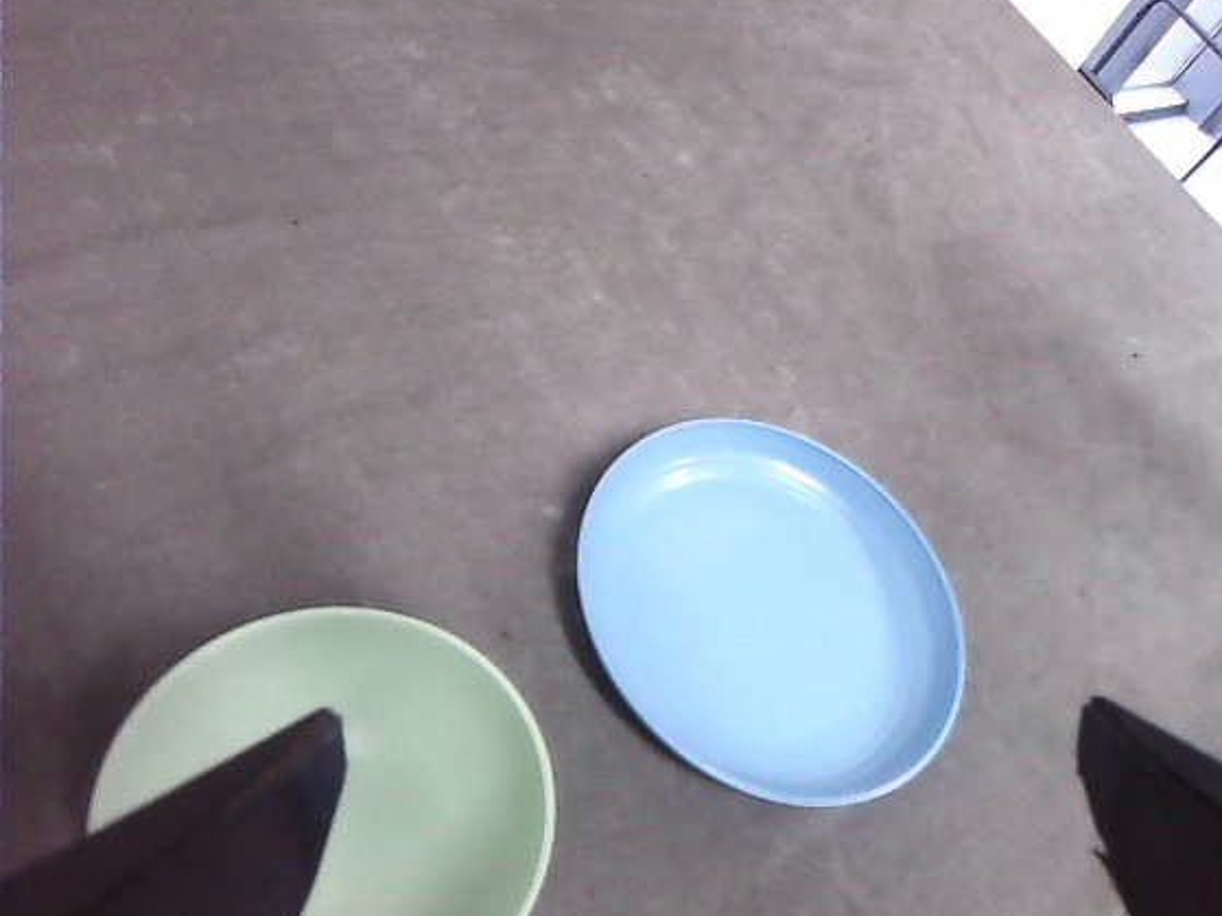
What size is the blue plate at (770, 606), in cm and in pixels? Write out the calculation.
Real span ≈ 19.9 cm
Edge pixels: (618, 459), (922, 764)
Span in the image = √((922 - 618)² + (764 - 459)²) = 431 px
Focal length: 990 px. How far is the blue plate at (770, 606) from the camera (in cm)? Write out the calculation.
Distance = focal length × real span / span in the image = 990 × 19.9 / 431 = 45.7 cm
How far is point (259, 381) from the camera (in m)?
0.446
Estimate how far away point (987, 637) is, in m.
0.543
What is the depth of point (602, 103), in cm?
66.5
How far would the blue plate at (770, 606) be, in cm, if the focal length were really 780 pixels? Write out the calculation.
Distance = focal length × real span / span in the image = 780 × 19.9 / 431 = 36.0 cm
